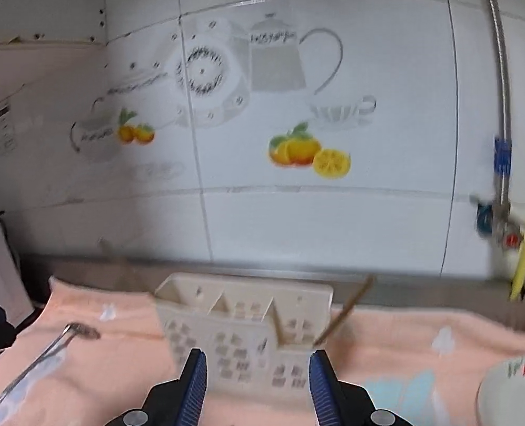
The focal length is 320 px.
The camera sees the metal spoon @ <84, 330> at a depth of 46 cm.
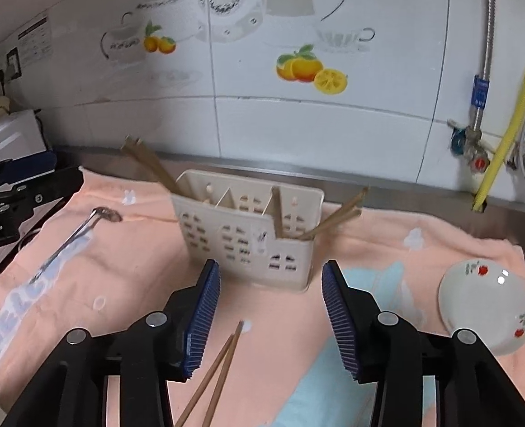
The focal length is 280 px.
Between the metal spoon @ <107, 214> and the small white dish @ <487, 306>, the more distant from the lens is the metal spoon.
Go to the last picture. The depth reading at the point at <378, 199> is 40 cm.
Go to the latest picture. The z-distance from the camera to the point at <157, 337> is 7 cm.
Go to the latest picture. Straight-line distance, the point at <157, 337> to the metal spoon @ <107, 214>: 51 cm.
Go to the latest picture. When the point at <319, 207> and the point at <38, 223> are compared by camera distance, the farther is the point at <38, 223>.
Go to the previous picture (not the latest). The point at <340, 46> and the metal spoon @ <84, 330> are 56 cm apart.
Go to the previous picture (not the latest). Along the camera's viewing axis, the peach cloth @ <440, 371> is 35 cm out.
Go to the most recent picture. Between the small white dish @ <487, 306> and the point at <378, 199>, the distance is 26 cm.
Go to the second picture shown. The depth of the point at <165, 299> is 38 cm.
